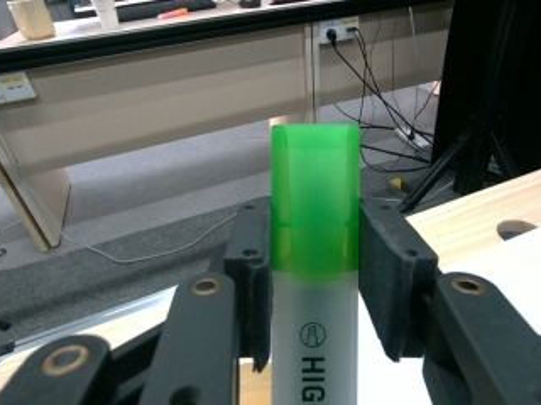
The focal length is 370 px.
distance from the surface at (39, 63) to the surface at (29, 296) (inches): 36.8
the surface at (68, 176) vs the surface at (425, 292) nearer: surface at (425, 292)
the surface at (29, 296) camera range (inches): 53.1
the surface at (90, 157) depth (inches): 55.5
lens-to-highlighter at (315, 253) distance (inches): 3.6
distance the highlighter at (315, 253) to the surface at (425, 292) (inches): 1.1
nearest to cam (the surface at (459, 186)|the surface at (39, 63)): surface at (39, 63)
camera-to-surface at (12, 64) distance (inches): 30.1
